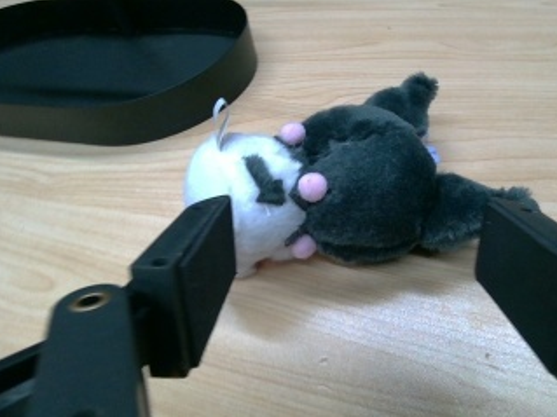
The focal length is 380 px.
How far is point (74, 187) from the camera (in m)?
0.22
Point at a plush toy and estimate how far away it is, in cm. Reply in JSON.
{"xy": [339, 189], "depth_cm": 13.5}
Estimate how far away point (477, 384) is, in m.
0.13
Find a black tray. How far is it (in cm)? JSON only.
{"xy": [105, 72], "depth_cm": 30.6}
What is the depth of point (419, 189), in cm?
14.0
